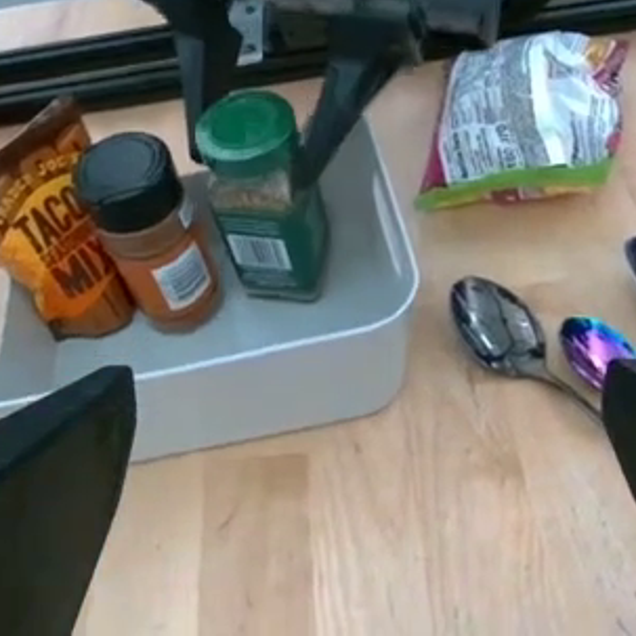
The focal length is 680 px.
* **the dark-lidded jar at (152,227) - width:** 1.6 in
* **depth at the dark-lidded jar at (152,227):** 11.7 in
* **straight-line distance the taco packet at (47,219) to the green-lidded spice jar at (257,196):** 3.8 in
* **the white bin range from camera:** 11.2 in
